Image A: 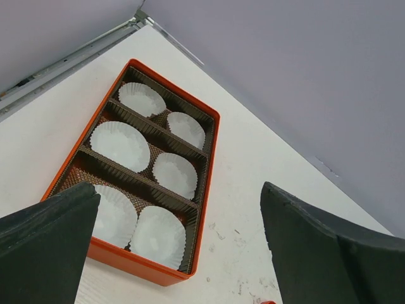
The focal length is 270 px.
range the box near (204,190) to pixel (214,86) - 13.5 in.
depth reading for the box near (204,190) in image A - 16.8 in.
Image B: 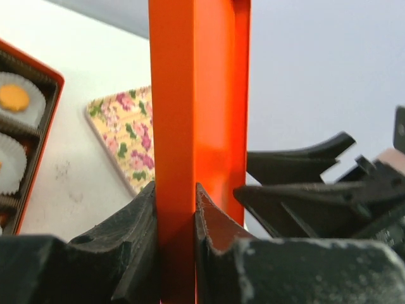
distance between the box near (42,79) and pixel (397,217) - 18.4 in.
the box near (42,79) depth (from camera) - 16.2 in.
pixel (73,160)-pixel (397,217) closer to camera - Pixel (397,217).
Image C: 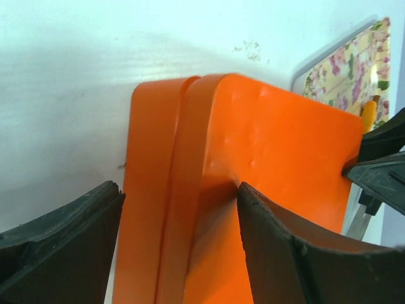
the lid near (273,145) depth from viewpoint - 6.5 in.
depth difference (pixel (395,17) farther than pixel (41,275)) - 18.2 in.
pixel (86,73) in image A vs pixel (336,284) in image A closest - Pixel (336,284) in image A.
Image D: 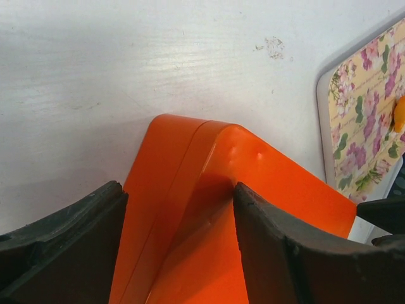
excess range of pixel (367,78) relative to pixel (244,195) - 9.4 in.
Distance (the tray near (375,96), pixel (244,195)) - 14.0 in.
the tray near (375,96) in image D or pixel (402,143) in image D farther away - Pixel (402,143) in image D.
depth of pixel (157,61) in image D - 7.0 in.
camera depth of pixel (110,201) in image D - 4.8 in.
